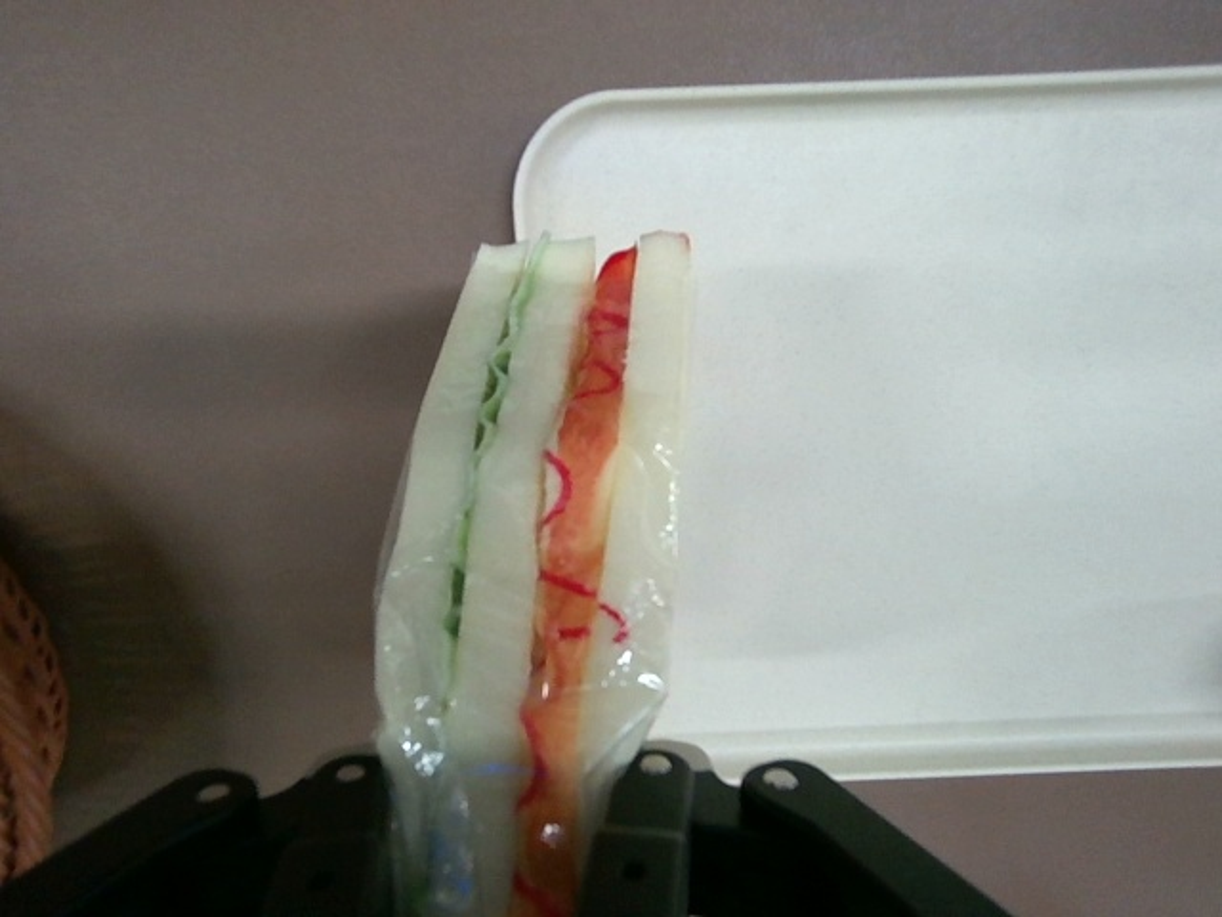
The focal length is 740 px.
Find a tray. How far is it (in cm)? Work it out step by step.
Location: (917, 383)
Endpoints: (865, 85), (892, 776)
Size in pixels = sqrt((892 - 865)**2 + (776 - 85)**2) = 692 px
Physical size ~ 27.4 cm
Depth = focal length * physical size / size in pixels = 740 * 27.4 / 692 = 29.3 cm
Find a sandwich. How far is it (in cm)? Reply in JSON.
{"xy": [545, 554], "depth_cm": 12.9}
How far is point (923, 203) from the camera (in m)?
0.253
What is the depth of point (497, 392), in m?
0.147
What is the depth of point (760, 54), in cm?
24.0
